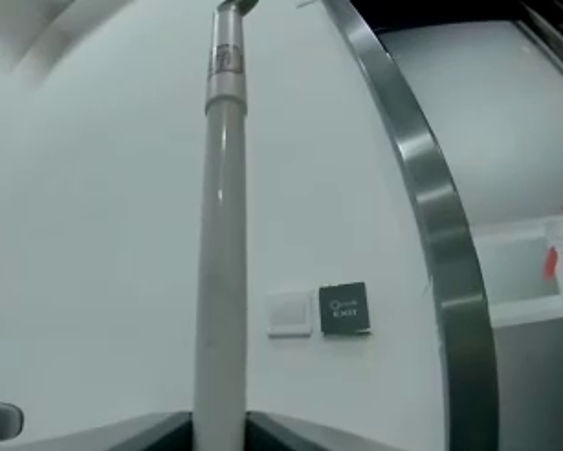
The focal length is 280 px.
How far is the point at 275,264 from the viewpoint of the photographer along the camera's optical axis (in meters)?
0.57

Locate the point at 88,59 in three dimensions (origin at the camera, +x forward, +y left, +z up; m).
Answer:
(1.643, 1.337, 1.302)

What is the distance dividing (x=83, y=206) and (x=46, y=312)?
1.344 ft

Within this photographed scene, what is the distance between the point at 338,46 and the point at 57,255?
1.19 meters

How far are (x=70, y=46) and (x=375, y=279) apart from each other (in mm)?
3497

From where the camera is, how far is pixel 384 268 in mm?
514

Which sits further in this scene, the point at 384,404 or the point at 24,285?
the point at 24,285

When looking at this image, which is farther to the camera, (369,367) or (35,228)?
(35,228)

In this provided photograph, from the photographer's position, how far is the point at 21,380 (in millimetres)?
593

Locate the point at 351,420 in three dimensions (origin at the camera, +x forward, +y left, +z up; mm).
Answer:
(399, -131, -322)

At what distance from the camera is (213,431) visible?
0.255 feet

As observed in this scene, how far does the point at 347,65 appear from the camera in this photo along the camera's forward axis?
2.614 ft

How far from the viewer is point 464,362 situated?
1.225 feet

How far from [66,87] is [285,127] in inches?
72.24

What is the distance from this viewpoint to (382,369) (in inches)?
16.95

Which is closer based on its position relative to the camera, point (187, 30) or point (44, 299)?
point (44, 299)

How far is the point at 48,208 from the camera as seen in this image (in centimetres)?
94.1

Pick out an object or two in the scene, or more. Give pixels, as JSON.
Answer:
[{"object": "handle", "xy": [222, 343]}]
